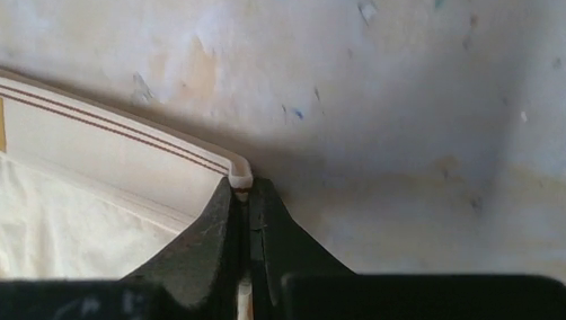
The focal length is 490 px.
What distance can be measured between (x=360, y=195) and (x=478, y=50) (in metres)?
0.050

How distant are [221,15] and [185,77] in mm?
24

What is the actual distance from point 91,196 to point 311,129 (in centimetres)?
9.7

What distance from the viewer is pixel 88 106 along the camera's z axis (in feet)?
0.552

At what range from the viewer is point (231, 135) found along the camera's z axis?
15.2 centimetres

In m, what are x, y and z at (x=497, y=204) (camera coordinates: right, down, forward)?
(0.053, 0.011, 0.124)

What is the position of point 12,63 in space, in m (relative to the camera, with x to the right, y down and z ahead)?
(-0.109, -0.039, 0.189)

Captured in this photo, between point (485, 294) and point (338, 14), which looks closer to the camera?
point (485, 294)

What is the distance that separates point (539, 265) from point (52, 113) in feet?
0.537

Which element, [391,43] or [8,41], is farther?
[8,41]

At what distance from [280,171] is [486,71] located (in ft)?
0.210

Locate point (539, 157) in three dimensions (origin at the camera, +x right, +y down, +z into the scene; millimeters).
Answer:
(60, -1, 116)

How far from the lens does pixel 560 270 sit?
0.122m

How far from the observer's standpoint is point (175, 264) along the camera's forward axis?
0.272 feet

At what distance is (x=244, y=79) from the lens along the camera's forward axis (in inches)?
5.69

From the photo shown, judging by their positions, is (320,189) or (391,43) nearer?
(391,43)

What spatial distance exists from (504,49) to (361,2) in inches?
1.41

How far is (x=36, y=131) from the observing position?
18.4 centimetres

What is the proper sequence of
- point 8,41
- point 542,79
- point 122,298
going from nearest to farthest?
point 122,298 < point 542,79 < point 8,41

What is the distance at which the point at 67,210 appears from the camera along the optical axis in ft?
0.641

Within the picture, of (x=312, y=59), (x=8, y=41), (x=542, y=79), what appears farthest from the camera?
(x=8, y=41)

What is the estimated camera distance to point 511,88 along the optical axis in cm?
11.4

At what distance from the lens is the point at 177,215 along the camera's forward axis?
0.170m
